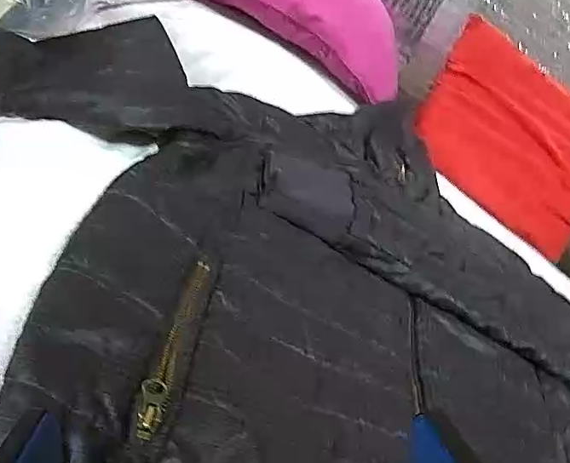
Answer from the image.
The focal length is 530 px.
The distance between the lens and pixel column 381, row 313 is 0.396 metres.
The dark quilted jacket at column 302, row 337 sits 0.326 metres from the camera.
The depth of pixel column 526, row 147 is 0.904 metres.
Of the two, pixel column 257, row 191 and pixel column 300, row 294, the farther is pixel column 257, row 191.
